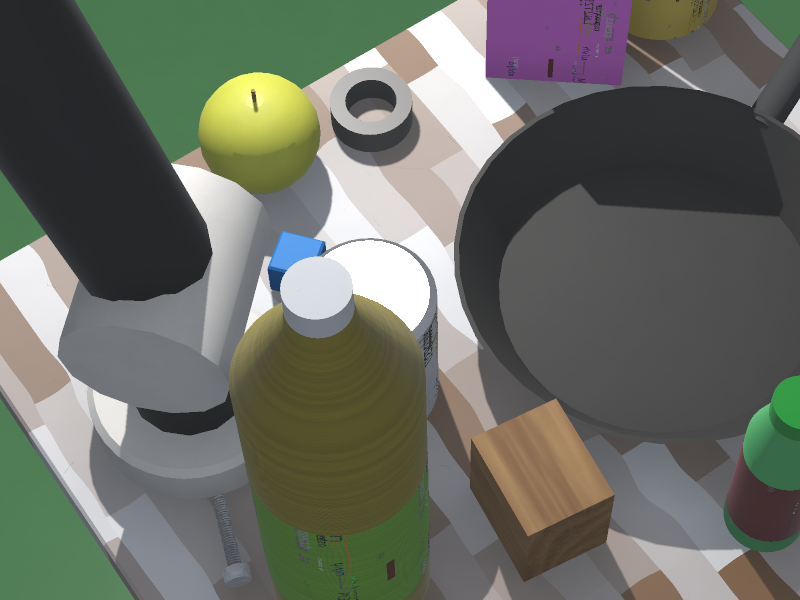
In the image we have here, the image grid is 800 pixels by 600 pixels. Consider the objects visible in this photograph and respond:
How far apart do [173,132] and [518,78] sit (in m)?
1.11

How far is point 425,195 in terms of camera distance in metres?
1.18

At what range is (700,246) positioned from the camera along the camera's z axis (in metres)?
1.16

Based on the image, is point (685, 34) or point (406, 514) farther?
point (685, 34)

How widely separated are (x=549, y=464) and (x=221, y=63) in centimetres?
138.6

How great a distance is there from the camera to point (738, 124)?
3.810ft

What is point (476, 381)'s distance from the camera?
3.669ft

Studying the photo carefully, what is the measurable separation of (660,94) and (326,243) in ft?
0.73

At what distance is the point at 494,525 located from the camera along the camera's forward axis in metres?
1.07

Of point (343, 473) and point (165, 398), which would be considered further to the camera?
point (165, 398)

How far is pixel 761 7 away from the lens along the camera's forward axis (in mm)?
2347

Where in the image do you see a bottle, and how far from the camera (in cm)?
[335,441], 83.1 cm

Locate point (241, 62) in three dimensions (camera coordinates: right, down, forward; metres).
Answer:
(-0.191, -0.286, 2.323)

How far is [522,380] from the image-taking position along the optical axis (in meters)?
1.08

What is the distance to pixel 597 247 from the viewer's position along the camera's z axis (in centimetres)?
115.7

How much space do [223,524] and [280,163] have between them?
0.722ft

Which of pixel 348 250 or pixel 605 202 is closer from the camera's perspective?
pixel 348 250

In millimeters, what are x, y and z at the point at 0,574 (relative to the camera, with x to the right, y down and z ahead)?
(-415, 285, 2000)
